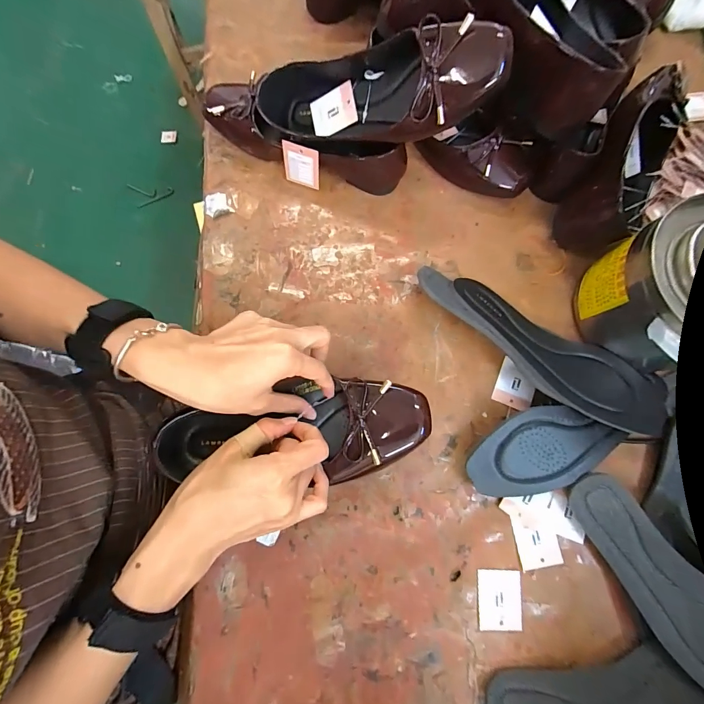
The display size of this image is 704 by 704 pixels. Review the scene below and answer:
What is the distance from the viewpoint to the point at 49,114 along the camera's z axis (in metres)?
1.26

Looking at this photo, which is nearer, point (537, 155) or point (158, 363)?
point (158, 363)

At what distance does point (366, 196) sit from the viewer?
0.42 meters

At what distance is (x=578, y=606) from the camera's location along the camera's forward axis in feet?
1.13

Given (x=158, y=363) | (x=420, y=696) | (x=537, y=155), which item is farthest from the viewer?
(x=537, y=155)

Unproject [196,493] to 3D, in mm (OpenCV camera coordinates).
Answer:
(-108, 98, 255)

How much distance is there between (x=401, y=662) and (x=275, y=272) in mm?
397

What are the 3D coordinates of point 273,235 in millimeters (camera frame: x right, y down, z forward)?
(-88, -132, 413)

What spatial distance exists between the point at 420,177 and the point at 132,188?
45.07 inches

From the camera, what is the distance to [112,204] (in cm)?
118.3

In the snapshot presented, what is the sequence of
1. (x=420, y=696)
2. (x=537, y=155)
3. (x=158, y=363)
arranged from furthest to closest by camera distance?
(x=537, y=155)
(x=420, y=696)
(x=158, y=363)

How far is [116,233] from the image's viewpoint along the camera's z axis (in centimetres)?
118.8

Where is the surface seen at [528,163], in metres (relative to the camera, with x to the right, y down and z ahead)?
(0.193, -0.207, 0.401)

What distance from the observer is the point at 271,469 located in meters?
0.26

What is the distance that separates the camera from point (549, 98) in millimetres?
349

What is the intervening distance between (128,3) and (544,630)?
2.16m

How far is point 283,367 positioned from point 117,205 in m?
1.24

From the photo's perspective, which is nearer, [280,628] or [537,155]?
[280,628]

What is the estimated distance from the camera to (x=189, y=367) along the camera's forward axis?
0.873 ft

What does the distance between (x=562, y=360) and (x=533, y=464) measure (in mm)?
106

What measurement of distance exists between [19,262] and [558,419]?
1.538 ft

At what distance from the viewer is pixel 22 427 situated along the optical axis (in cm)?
22.5
